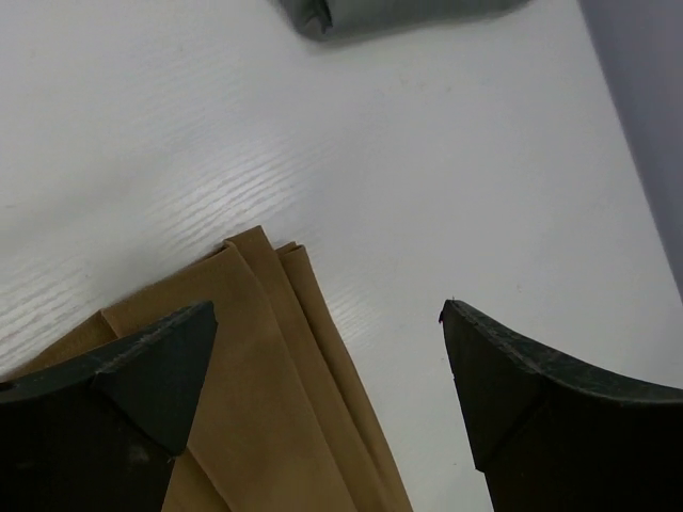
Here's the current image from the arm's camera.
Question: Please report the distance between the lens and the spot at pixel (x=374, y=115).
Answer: 10.6 inches

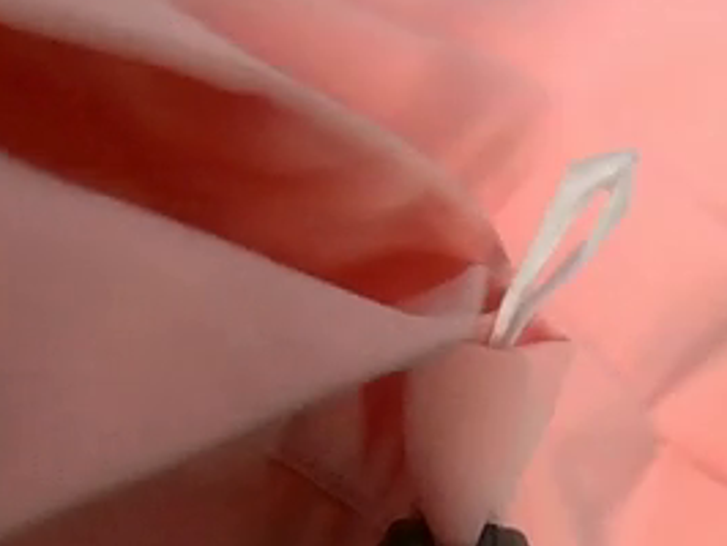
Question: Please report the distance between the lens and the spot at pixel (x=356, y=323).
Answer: 6.2 inches

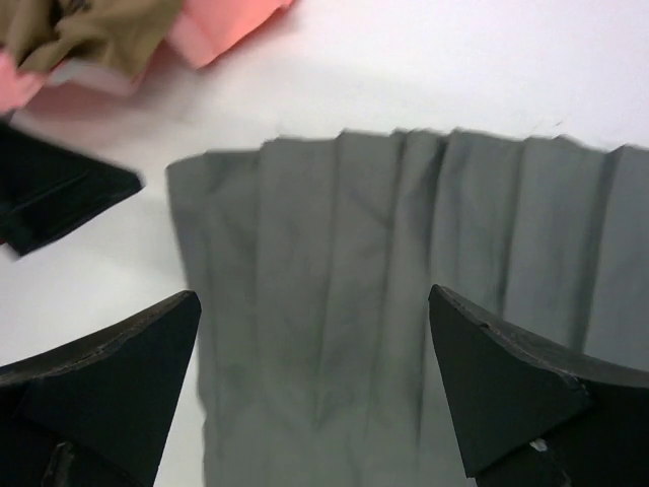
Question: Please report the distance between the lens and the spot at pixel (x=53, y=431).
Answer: 2.8 inches

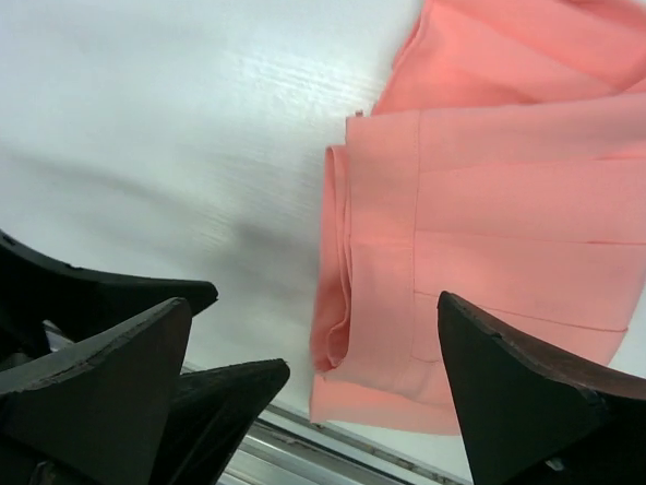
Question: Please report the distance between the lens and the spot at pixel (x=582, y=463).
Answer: 2.5 inches

